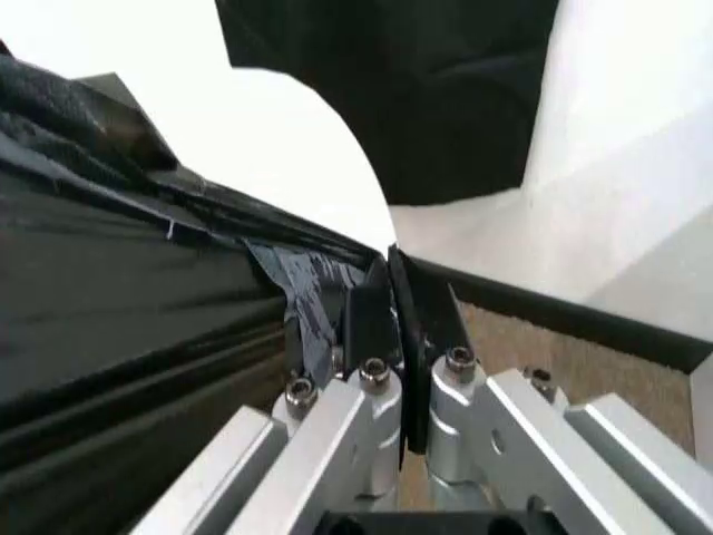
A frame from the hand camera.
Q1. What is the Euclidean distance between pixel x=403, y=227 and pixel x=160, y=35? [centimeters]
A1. About 33.2 cm apart.

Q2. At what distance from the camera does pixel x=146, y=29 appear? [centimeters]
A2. That's 40.0 cm.

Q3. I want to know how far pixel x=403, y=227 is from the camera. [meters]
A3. Roughly 0.480 m.

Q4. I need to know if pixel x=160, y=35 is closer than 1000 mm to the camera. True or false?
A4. true

